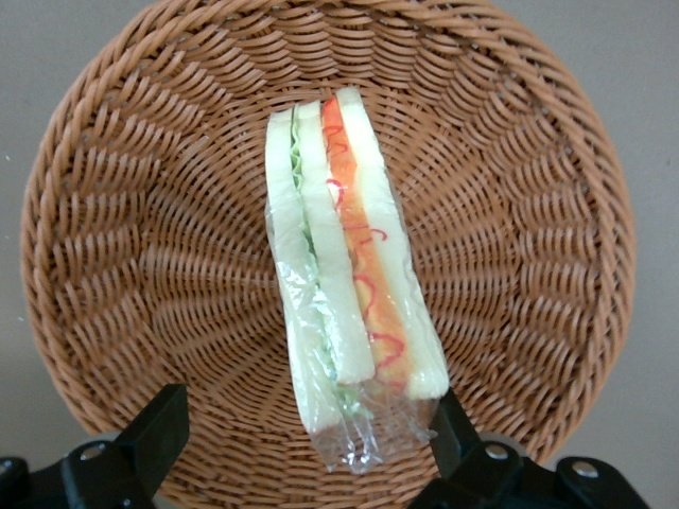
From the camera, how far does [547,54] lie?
6.69 inches

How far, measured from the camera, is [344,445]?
0.143 meters

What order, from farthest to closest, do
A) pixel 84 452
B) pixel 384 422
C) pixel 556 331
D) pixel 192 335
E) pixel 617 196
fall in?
1. pixel 192 335
2. pixel 556 331
3. pixel 617 196
4. pixel 384 422
5. pixel 84 452

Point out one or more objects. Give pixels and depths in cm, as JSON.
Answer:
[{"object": "basket", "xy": [116, 233], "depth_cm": 22.6}, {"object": "sandwich", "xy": [345, 285], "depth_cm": 14.7}]

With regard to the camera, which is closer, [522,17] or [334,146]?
[334,146]

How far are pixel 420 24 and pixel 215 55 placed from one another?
94 mm

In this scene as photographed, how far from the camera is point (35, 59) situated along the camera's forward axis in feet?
0.743

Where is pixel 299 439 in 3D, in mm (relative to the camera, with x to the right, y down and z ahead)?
(-28, 117, 267)

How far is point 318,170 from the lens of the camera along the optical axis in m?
0.166

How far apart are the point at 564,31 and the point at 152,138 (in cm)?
22.9

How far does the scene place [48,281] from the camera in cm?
20.2

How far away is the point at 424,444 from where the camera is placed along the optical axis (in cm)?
25.3

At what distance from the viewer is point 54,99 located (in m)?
0.231

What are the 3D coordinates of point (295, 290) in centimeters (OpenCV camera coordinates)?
(-1.7, 1.1, 15.0)

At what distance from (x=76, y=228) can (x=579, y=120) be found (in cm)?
24.3

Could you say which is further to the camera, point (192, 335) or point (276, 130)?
point (192, 335)

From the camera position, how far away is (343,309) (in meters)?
0.143

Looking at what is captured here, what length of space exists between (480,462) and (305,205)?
105 millimetres
